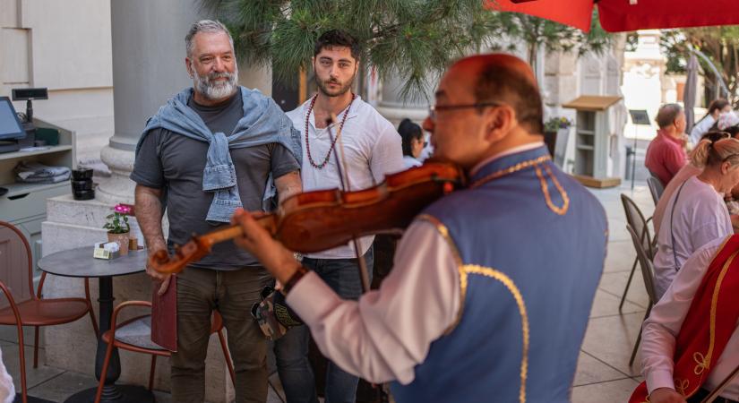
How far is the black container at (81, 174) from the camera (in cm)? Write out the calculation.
Endpoints: (71, 174), (93, 174)
Actual size ≈ 12.7 cm
Apparent size = 93 − 71 = 22 px
Focal length ≈ 870 px
Distance from the camera = focal length × actual size ÷ apparent size = 870 × 12.7 ÷ 22 = 502.2 cm
